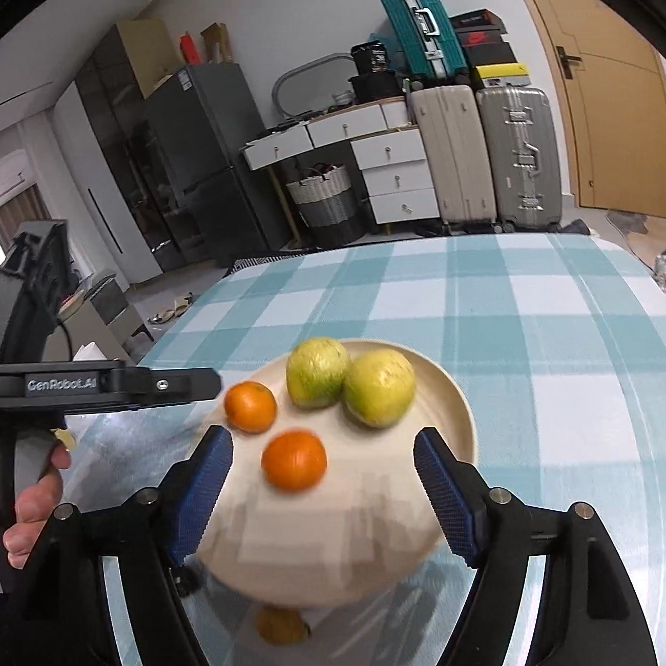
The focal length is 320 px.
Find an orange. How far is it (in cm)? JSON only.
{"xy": [294, 460], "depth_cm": 18.0}
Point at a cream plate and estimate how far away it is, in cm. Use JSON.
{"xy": [455, 404], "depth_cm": 18.7}
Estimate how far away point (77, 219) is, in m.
2.36
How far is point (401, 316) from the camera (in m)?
0.32
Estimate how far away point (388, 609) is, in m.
0.13
